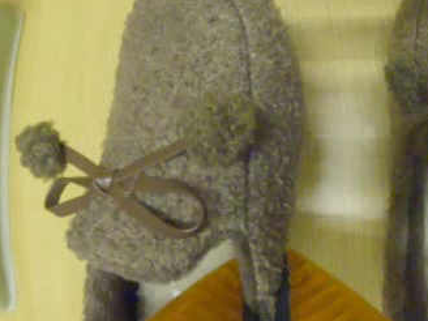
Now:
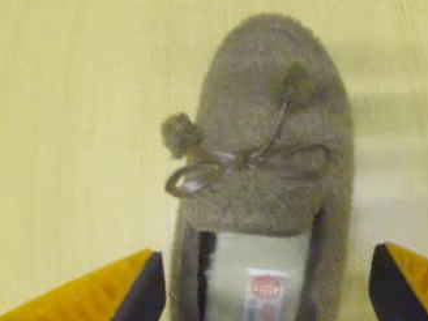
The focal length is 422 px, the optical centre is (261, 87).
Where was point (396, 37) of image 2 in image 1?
out of view
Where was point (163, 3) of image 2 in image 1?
out of view
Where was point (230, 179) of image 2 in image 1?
out of view
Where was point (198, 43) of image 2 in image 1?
out of view
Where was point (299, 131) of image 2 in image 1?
out of view
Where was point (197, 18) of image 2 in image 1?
out of view
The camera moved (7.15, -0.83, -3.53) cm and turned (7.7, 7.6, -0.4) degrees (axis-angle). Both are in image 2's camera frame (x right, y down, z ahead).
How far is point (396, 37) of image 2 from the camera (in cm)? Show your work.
Match in image 1: out of view, so can't triangulate
Estimated depth ≈ 27.9 cm
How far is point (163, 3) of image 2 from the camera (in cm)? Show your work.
Match in image 1: out of view, so can't triangulate
Estimated depth ≈ 30.4 cm
